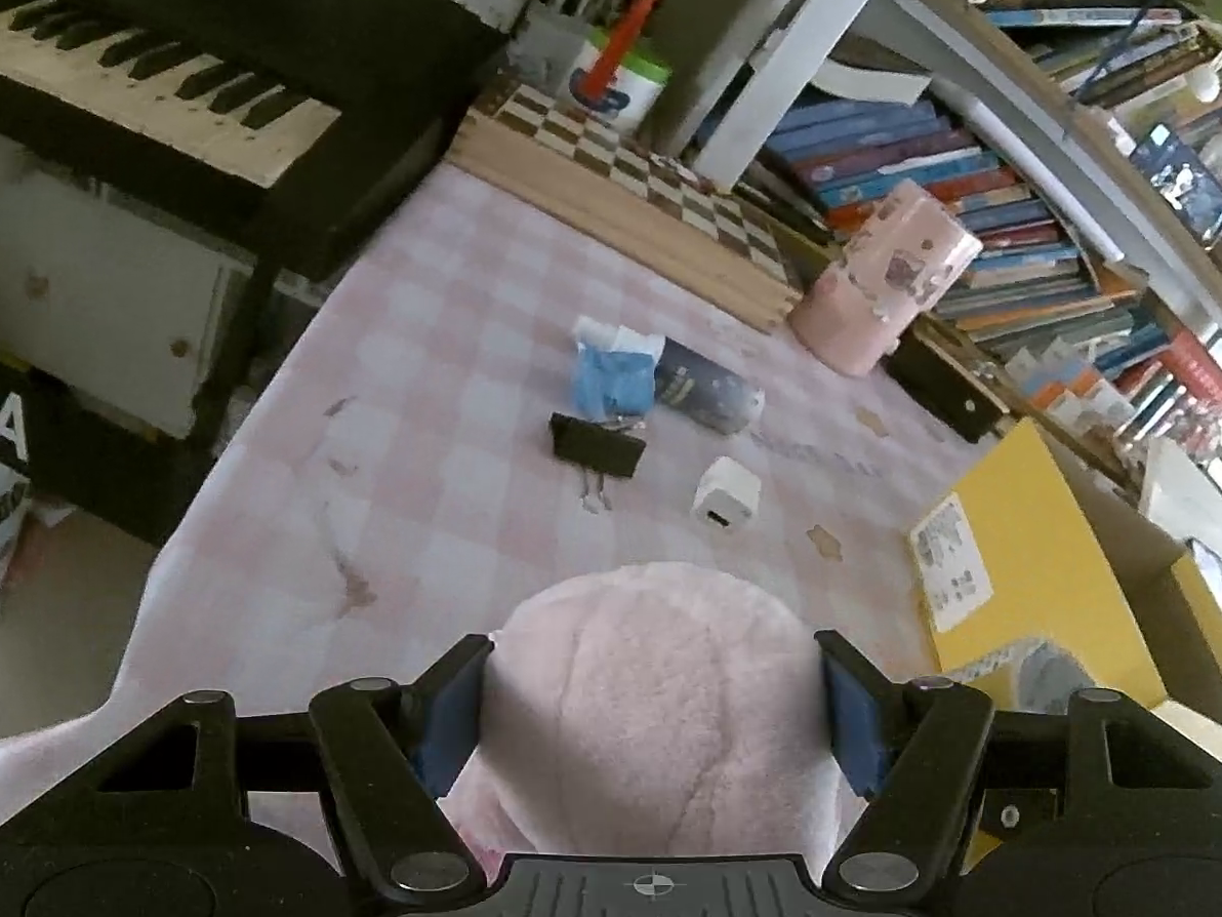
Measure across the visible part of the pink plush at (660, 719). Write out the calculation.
Physical size ≈ 5.6 cm
Opposite edges: (482, 719), (825, 720)
Size in pixels = √((825 - 482)² + (720 - 719)²) = 343 px
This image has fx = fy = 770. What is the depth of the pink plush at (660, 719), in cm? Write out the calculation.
Distance = focal length · physical size / size in pixels = 770 · 5.6 / 343 = 12.6 cm
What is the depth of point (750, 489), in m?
0.379
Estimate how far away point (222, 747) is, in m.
0.075
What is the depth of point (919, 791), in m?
0.073
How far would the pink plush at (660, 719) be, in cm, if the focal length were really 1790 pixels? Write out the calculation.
Distance = focal length · physical size / size in pixels = 1790 · 5.6 / 343 = 29.2 cm
